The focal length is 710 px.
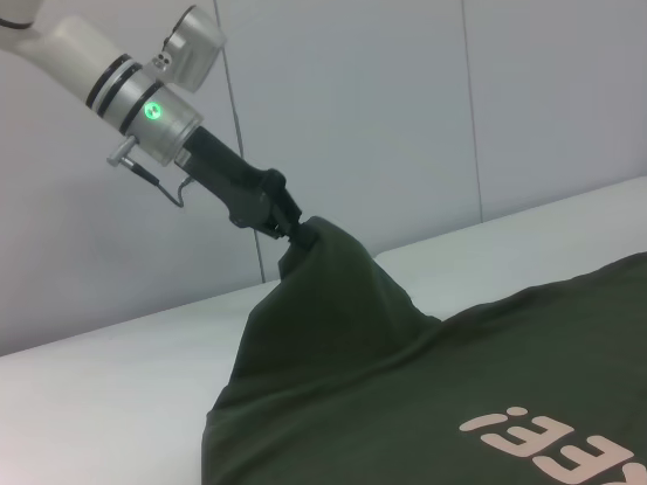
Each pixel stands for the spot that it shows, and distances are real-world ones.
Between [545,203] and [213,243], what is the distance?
0.572 meters

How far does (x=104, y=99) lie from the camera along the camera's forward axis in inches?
24.05

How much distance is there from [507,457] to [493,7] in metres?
0.835

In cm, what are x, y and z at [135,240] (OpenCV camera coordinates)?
(-23.7, -0.3, 89.0)

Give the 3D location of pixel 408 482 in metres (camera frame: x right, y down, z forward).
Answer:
(0.050, 0.141, 0.417)

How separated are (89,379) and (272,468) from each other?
29.8cm

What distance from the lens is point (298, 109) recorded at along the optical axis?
971mm

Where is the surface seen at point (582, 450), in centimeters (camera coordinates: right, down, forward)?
(15.4, 12.4, 42.6)

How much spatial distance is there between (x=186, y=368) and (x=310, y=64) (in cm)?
48.2

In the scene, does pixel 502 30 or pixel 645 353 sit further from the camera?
pixel 502 30

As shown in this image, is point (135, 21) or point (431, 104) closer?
point (135, 21)

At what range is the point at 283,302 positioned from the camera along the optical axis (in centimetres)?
60.1

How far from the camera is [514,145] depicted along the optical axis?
3.764 ft

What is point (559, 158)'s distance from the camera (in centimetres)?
119.5

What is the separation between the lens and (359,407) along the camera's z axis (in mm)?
523

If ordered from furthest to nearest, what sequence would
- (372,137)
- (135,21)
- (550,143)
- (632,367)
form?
(550,143) > (372,137) > (135,21) > (632,367)

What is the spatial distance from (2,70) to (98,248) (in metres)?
0.228

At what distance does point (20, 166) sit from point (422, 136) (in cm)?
56.0

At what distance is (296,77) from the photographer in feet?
3.163

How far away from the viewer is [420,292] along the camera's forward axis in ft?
2.630

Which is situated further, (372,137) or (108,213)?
(372,137)

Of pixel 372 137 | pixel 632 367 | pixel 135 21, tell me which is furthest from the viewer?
pixel 372 137

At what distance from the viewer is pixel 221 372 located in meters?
0.650
